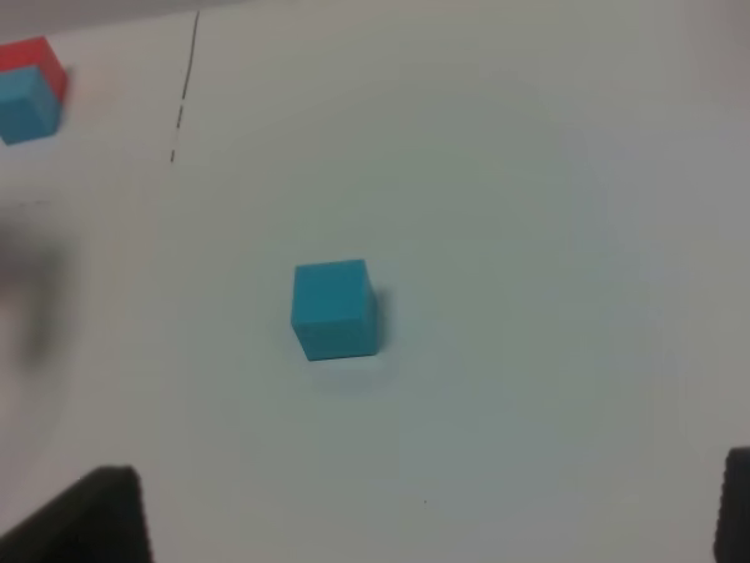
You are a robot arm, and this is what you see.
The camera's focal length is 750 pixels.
The axial distance from the jaws to the cyan-blue cube at (333, 308) is twenty-seven centimetres.
With the gripper as reference, the cyan-blue cube at (333, 308) sits to the left.
